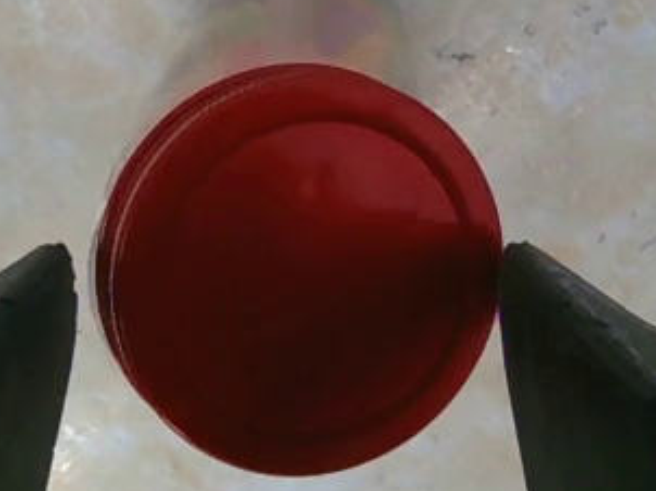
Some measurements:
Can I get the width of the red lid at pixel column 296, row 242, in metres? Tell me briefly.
The estimated width of the red lid at pixel column 296, row 242 is 0.062 metres.

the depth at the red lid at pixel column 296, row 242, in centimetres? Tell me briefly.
The red lid at pixel column 296, row 242 lies at roughly 13.9 centimetres from the camera.

